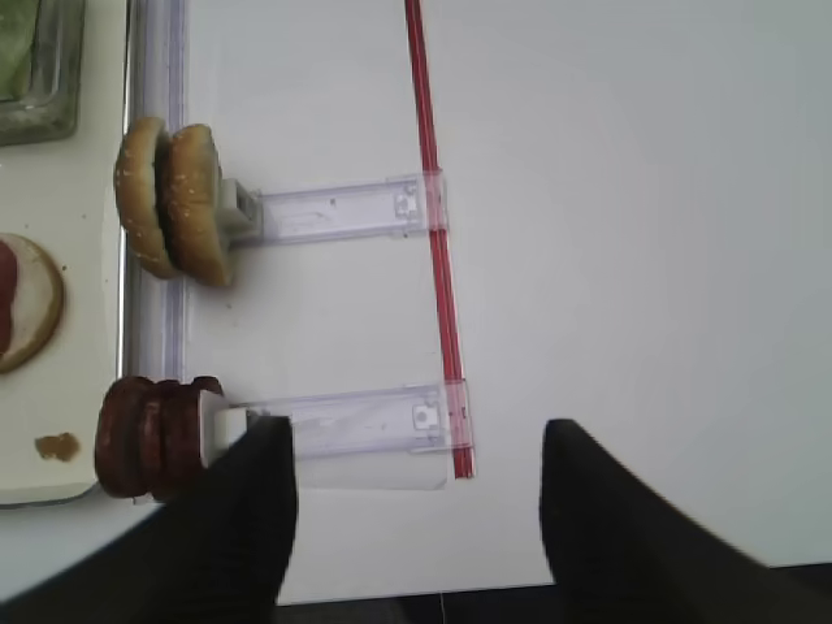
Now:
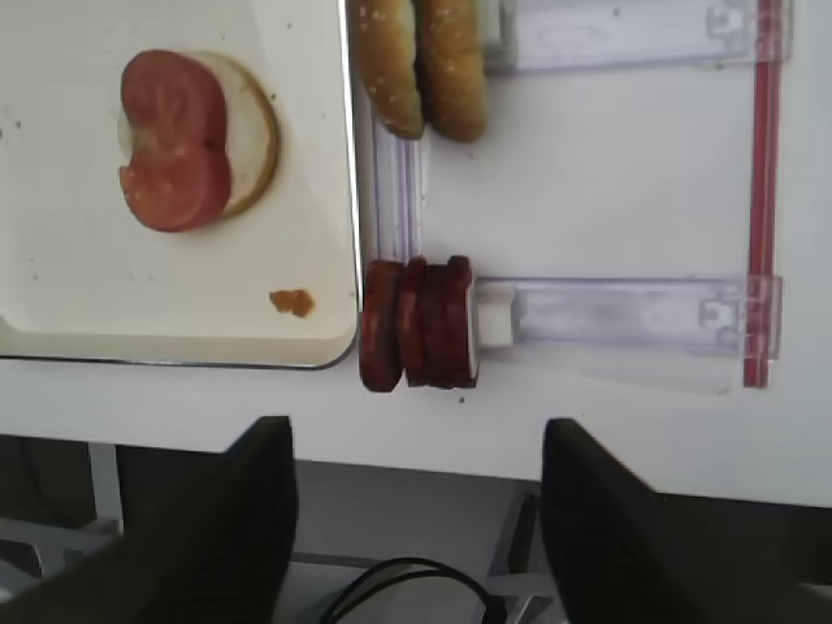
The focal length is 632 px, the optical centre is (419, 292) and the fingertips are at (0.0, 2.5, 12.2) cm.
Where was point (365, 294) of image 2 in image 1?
[107, 398]
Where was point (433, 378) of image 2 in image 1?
[177, 484]
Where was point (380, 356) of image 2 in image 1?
[119, 456]
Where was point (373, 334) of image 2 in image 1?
[109, 429]
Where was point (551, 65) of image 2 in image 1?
[290, 238]
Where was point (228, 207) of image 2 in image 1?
[5, 358]
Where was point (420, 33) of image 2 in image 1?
[161, 188]
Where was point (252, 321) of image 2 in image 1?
[15, 472]
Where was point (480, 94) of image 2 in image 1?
[210, 233]
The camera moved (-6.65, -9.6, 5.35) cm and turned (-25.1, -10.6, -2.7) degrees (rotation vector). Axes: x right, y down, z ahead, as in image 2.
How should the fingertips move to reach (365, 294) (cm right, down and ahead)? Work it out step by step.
In image 1: (107, 398)
Lens distortion: small
With the camera's turn undone = (107, 398) rotated by (25.1, 10.6, 2.7) degrees = (239, 106)
Parallax in y = 106 − 294 = -188 px
Pixels from centre = 106 − 292 = -186 px
Depth = (focal length × move down − pixels from centre × move ahead) / parallax = (632 × (-9.6) − (-186) × 5.35) / (-188) = (-6067.2 − (-995.1)) / (-188) = -5072.1 / (-188) = 27.0 cm
Right of the camera = (x − centre x) × depth / focal length = (365 − 419) × 27.0 / 632 = -2.3 cm
Down from the camera = (y − centre y) × depth / focal length = (294 − 292) × 27.0 / 632 = 0.1 cm
Offset = (right, down, depth) − fingertips = (-2.3, 0.1, 27.0) − (0.0, 2.5, 12.2) = (-2.3, -2.4, 14.8) cm
Would closing now pinch that exact spot? no
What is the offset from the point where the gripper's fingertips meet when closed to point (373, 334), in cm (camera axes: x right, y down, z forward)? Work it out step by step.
In image 1: (109, 429)
Lens distortion: small
With the camera's turn undone = (109, 429) rotated by (25.1, 10.6, 2.7) degrees = (244, 136)
Parallax in y = 136 − 334 = -198 px
Pixels from centre = 136 − 292 = -156 px
Depth = (focal length × move down − pixels from centre × move ahead) / parallax = (632 × (-9.6) − (-156) × 5.35) / (-198) = (-6067.2 − (-834.6)) / (-198) = -5232.6 / (-198) = 26.4 cm
Right of the camera = (x − centre x) × depth / focal length = (373 − 419) × 26.4 / 632 = -1.9 cm
Down from the camera = (y − centre y) × depth / focal length = (334 − 292) × 26.4 / 632 = 1.8 cm
Offset = (right, down, depth) − fingertips = (-1.9, 1.8, 26.4) − (0.0, 2.5, 12.2) = (-1.9, -0.7, 14.2) cm
Would closing now pinch that exact spot? no
